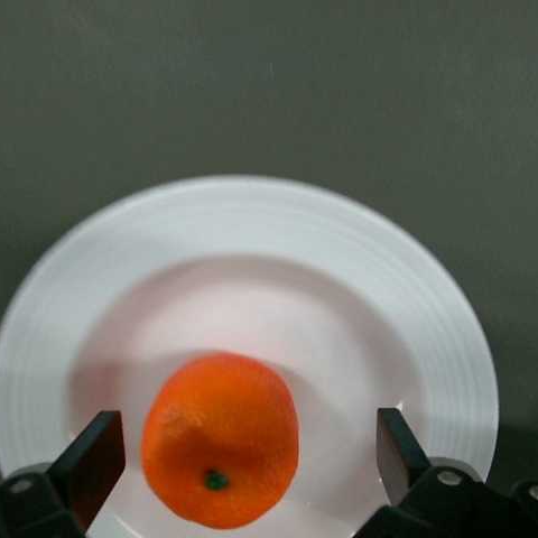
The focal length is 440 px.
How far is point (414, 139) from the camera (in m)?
0.191
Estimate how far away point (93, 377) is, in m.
0.203
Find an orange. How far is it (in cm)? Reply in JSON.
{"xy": [220, 442], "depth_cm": 15.4}
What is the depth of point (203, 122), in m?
0.192
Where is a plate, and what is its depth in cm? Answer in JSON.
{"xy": [277, 271], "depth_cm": 18.9}
